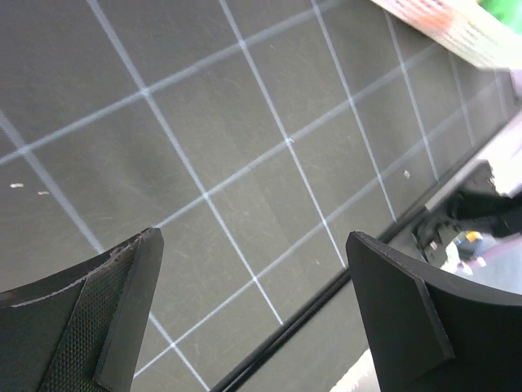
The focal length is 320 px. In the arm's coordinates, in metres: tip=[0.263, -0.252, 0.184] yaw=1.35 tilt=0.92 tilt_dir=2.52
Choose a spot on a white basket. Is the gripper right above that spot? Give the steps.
White basket: pixel (468, 30)
Going straight down, the gripper lands at: (173, 208)
Gap right in the image ≈ 0.327 m
Gap up in the image ≈ 0.201 m
Image right, in the arm's axes = (cos(yaw), sin(yaw)) = (cos(1.35), sin(1.35)) = (0.219, 0.976)
Image up, in the arm's axes = (-sin(yaw), cos(yaw)) = (-0.976, 0.219)
Move = gap right × image right + gap up × image up = 0.327 × (0.219, 0.976) + 0.201 × (-0.976, 0.219) = (-0.125, 0.363) m
Goal = tip + move = (0.263, -0.252) + (-0.125, 0.363) = (0.138, 0.111) m
Distance to move = √((-0.125)² + 0.363²) = 0.384 m
Lined up (within 0.02 m)? 0.384 ≥ 0.02, so no
